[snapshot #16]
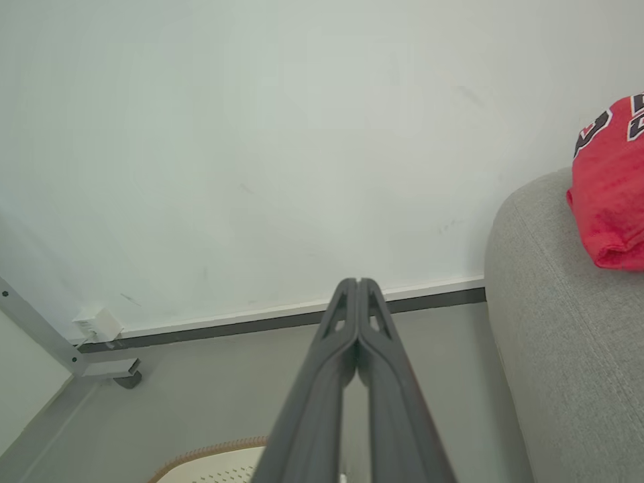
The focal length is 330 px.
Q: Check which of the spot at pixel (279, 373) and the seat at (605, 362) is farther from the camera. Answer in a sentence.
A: Measured from the camera, the farther of the spot at pixel (279, 373) and the seat at (605, 362) is the spot at pixel (279, 373).
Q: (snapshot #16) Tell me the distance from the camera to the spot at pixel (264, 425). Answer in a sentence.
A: The camera depth at the spot at pixel (264, 425) is 63.1 centimeters.
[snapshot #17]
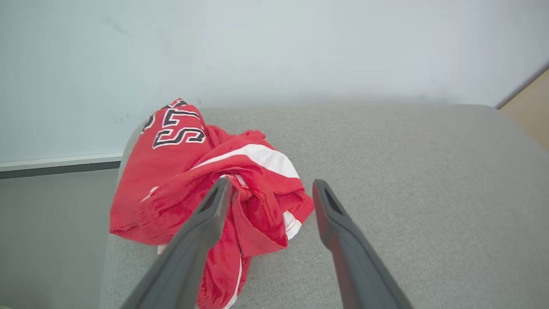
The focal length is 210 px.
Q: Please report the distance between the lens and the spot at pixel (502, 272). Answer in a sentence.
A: The range from the camera to the spot at pixel (502, 272) is 26.7 centimeters.
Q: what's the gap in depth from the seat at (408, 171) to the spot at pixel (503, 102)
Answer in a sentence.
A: From the camera, the spot at pixel (503, 102) is more distant than the seat at (408, 171) by 31.9 centimeters.
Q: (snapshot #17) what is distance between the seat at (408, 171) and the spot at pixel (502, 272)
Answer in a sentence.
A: distance from the seat at (408, 171) to the spot at pixel (502, 272) is roughly 18.5 centimeters
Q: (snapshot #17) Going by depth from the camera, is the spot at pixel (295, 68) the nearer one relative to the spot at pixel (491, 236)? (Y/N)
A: N
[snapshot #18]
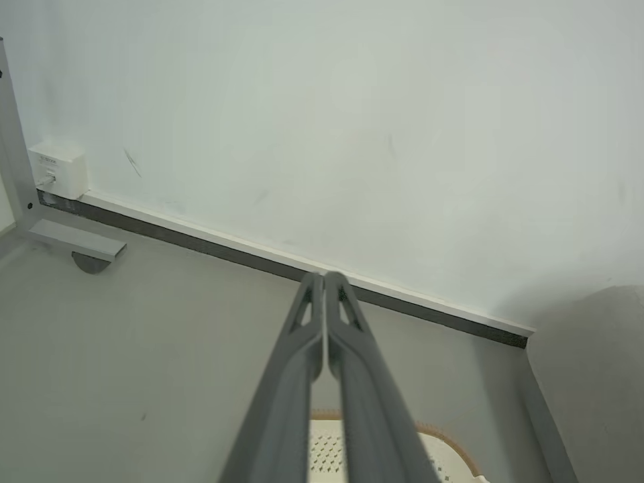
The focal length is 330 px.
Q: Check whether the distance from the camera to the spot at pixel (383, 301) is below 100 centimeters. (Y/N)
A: Y
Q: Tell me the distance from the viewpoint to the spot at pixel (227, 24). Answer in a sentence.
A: The z-distance from the camera to the spot at pixel (227, 24) is 50.4 centimeters.
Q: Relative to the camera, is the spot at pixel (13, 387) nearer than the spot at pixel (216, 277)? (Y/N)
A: Y
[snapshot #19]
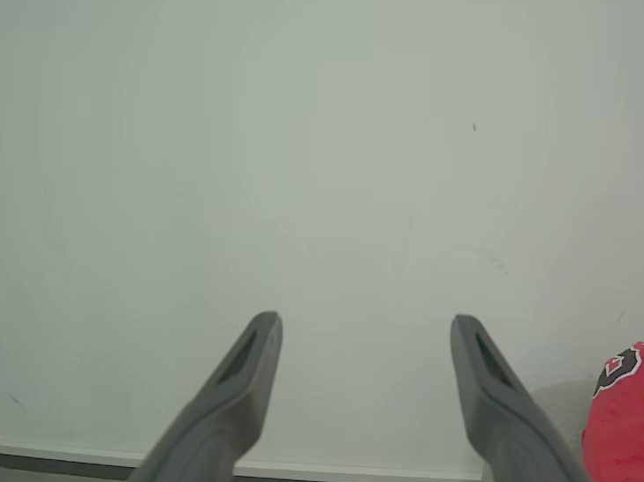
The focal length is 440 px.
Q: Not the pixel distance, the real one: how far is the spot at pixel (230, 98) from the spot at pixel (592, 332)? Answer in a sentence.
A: The segment joining the spot at pixel (230, 98) and the spot at pixel (592, 332) has a length of 55.9 centimeters.
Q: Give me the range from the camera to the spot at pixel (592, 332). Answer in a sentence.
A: The camera is separated from the spot at pixel (592, 332) by 52.3 centimeters.
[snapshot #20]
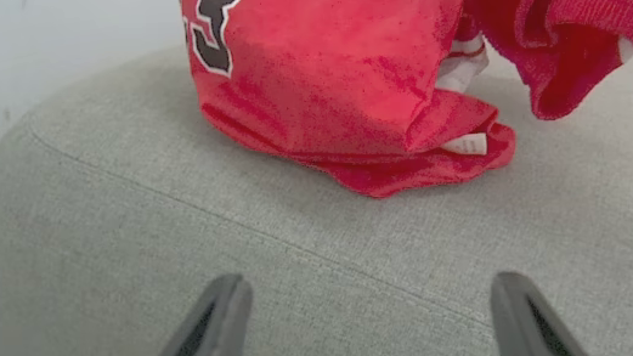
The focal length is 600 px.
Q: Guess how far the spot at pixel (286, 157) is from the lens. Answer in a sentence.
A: The range from the camera to the spot at pixel (286, 157) is 34.9 centimeters.
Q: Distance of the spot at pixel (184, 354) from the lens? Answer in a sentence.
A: The camera's distance to the spot at pixel (184, 354) comes out to 8.9 centimeters.
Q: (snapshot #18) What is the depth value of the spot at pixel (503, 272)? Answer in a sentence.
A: The spot at pixel (503, 272) has a depth from the camera of 71.2 centimeters.
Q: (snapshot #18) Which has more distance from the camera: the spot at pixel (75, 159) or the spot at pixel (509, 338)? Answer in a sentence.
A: Of the spot at pixel (509, 338) and the spot at pixel (75, 159), the one sitting further away is the spot at pixel (509, 338).
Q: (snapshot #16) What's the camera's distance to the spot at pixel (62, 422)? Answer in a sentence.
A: From the lens, the spot at pixel (62, 422) is about 83.2 centimeters away.
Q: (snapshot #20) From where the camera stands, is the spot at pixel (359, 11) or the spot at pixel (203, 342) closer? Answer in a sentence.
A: Between the spot at pixel (359, 11) and the spot at pixel (203, 342), the one closer to the camera is the spot at pixel (203, 342).
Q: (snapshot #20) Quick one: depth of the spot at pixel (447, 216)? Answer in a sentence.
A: The z-distance from the camera to the spot at pixel (447, 216) is 32.4 centimeters.
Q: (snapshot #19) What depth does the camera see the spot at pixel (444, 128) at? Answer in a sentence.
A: The spot at pixel (444, 128) sits 51.9 centimeters from the camera.
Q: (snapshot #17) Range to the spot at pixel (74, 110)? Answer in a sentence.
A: The distance from the camera to the spot at pixel (74, 110) is 46.7 centimeters.
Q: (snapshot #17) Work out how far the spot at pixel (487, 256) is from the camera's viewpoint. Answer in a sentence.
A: The spot at pixel (487, 256) has a depth from the camera of 27.7 centimeters.
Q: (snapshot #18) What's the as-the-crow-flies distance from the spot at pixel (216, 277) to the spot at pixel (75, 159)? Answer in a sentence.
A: The spot at pixel (216, 277) and the spot at pixel (75, 159) sit about 35.6 centimeters from each other.
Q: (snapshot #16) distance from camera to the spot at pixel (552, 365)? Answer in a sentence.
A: The depth of the spot at pixel (552, 365) is 23.9 centimeters.
